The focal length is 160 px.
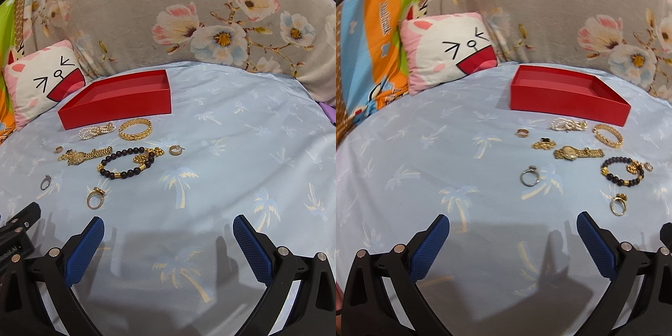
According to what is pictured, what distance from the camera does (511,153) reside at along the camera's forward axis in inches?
7.78

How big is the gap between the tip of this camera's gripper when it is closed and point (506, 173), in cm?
5.4

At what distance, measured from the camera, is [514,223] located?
13.4cm

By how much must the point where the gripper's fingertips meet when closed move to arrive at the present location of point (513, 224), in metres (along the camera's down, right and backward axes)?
(0.015, 0.002, -0.003)

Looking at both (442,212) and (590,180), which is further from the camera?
(590,180)

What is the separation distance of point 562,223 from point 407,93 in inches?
22.17

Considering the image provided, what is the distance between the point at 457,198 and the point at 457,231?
36mm

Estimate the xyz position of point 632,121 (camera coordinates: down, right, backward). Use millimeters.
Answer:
(-113, 309, -278)

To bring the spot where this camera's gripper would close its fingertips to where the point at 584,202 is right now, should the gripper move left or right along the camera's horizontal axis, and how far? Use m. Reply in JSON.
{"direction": "right", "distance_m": 0.076}

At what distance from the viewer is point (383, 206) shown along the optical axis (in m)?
0.142

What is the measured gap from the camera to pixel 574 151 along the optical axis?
0.626 ft

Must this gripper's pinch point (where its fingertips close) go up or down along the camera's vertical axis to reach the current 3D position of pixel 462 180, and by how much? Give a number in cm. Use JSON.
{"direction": "up", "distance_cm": 2.1}

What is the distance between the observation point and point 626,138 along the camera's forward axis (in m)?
0.226

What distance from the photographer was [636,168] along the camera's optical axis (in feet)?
0.562

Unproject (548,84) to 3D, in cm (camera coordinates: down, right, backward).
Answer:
(-24.5, 13.0, -40.8)

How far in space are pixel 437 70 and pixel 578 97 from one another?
0.423 meters

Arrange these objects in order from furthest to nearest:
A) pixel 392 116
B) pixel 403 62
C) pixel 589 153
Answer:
pixel 403 62, pixel 392 116, pixel 589 153

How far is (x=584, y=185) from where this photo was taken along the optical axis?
0.523 feet

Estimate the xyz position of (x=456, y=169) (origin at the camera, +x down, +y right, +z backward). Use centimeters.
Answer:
(0.1, -5.6, -18.1)

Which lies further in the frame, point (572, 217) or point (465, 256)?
point (572, 217)

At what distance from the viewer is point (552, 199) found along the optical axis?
150 mm

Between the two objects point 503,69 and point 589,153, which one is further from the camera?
point 503,69

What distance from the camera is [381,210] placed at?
13.9 centimetres

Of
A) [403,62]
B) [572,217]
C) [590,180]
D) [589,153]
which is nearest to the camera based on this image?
[572,217]

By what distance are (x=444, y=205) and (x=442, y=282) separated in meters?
0.076

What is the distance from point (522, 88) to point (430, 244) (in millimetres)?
258

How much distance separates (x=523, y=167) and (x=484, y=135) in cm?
8.3
